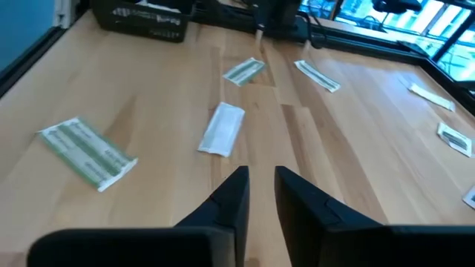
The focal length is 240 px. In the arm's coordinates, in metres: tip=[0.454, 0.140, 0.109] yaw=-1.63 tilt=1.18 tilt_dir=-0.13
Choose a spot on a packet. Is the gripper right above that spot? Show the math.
Packet: pixel (222, 127)
Spot straight below the gripper: (230, 264)
Gap right in the image ≈ -0.017 m
Gap up in the image ≈ 0.148 m
Image right, in the arm's axes = (cos(yaw), sin(yaw)) = (cos(-1.63), sin(-1.63)) = (-0.059, -0.998)
Image up, in the arm's axes = (-sin(yaw), cos(yaw)) = (0.998, -0.059)
Move = gap right * image right + gap up * image up = -0.017 * (-0.059, -0.998) + 0.148 * (0.998, -0.059) = (0.149, 0.008) m
New position = tip + move = (0.454, 0.140) + (0.149, 0.008) = (0.603, 0.148) m
Length of the move = sqrt(0.149^2 + 0.008^2) = 0.149 m
Lined up (within 0.02 m)? 0.149 >= 0.02, so no
